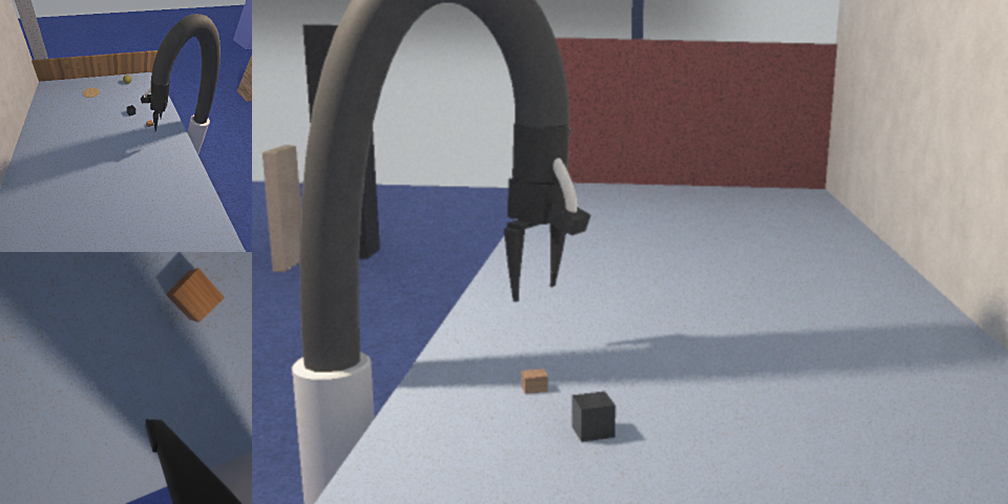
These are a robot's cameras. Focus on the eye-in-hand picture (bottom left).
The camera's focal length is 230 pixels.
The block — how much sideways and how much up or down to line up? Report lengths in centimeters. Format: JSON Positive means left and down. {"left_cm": -7.7, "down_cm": -6.1}
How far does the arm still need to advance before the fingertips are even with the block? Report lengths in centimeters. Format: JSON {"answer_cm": 6.5}
